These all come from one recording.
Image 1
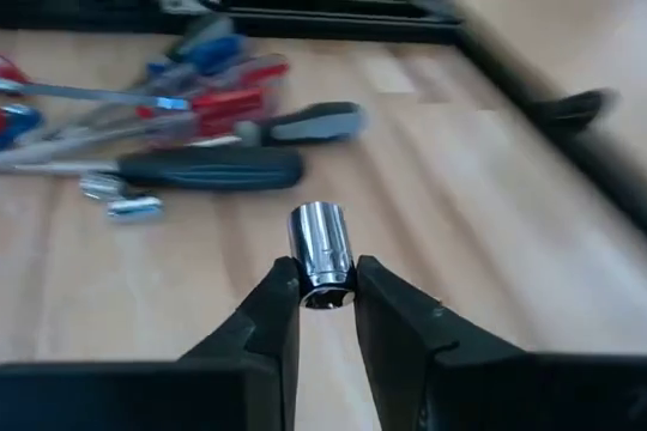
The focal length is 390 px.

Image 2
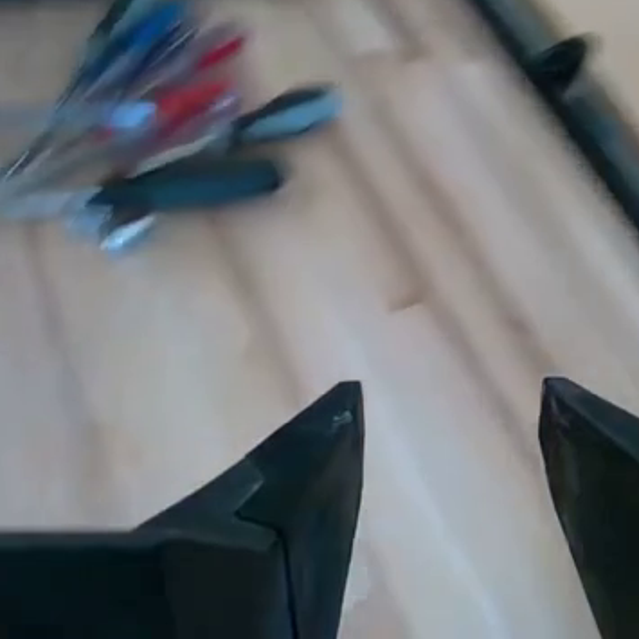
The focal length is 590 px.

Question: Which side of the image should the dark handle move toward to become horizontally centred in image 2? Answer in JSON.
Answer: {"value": "right"}

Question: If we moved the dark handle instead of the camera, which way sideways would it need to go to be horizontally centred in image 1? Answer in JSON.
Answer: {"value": "right"}

